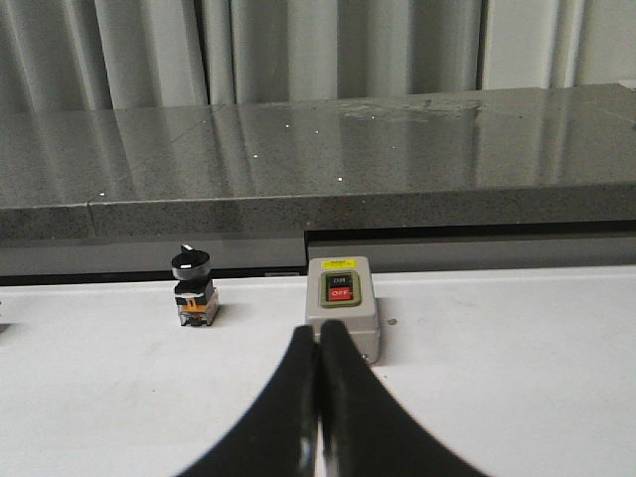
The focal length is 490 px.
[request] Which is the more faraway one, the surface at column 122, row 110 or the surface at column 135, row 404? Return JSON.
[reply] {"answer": "surface at column 122, row 110"}
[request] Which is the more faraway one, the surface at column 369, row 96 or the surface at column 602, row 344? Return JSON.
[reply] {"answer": "surface at column 369, row 96"}
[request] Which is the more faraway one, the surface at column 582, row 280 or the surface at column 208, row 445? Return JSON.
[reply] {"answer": "surface at column 582, row 280"}
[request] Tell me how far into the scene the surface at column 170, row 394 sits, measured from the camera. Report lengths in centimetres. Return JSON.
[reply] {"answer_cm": 38.5}
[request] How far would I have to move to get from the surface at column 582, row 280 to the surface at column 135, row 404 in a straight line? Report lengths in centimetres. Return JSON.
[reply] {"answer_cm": 43.7}
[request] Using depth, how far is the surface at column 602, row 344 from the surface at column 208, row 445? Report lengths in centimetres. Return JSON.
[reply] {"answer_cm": 32.4}
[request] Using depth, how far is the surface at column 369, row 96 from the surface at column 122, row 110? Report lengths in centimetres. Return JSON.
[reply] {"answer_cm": 55.4}
